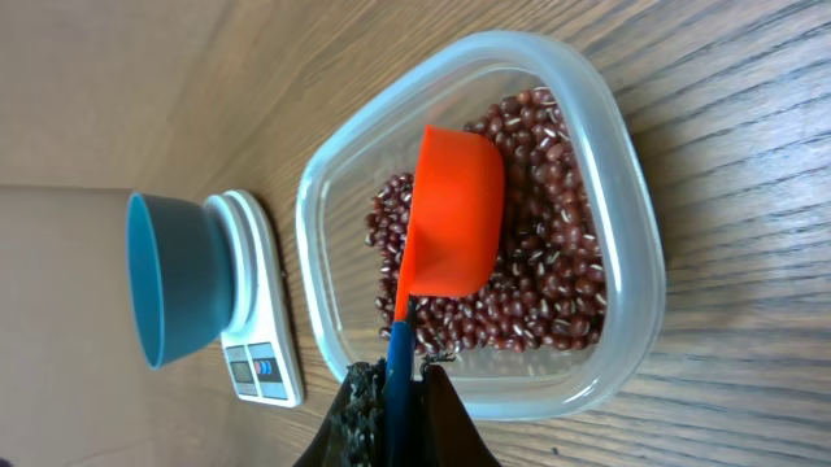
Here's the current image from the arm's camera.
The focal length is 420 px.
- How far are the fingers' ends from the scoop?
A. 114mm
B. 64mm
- B.
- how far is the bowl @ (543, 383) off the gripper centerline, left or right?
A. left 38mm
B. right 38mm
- B.
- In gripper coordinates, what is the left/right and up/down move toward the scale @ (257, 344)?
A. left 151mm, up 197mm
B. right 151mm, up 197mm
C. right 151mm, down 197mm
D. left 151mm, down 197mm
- D.
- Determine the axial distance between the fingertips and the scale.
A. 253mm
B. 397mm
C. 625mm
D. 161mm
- A.
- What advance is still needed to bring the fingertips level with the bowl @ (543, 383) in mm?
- 21mm.
